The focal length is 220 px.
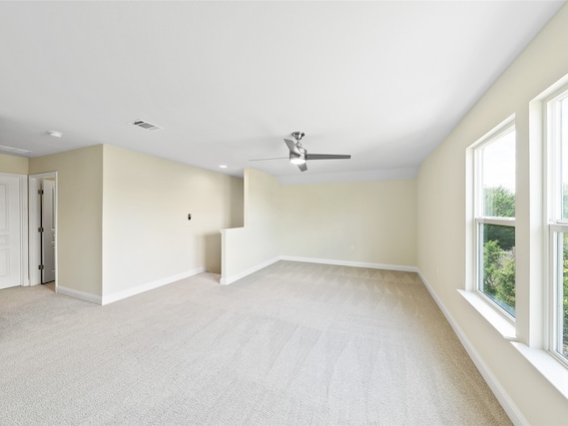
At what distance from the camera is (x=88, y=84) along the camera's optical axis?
1.76 m

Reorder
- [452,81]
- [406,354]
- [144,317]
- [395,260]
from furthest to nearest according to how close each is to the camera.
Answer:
[395,260] → [144,317] → [406,354] → [452,81]

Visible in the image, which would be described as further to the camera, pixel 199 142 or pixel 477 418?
pixel 199 142

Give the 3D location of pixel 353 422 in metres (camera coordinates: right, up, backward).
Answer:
(0.46, -1.38, -1.44)

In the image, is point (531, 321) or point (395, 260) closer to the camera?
point (531, 321)

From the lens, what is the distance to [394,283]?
14.1 feet

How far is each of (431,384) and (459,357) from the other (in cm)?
57

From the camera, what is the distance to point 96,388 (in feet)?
5.69

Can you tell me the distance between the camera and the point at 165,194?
4280mm

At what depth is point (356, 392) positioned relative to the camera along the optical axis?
66.3 inches

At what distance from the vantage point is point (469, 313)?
6.93ft

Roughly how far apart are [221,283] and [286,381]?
278 cm

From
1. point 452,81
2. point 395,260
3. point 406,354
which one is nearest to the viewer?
point 452,81

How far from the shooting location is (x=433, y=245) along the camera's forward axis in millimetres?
3566

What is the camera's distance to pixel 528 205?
137 cm

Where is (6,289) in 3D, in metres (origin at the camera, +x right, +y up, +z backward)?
(-4.78, -1.32, -3.85)

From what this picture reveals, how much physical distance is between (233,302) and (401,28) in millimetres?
3546

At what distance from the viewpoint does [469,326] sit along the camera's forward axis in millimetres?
2122

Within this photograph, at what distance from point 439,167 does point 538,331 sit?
248 centimetres

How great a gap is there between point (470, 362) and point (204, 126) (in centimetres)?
361

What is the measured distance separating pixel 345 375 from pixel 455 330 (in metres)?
1.54

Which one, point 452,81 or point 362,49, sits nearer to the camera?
point 362,49

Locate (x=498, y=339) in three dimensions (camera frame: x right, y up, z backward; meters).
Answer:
(1.59, -0.94, -1.62)
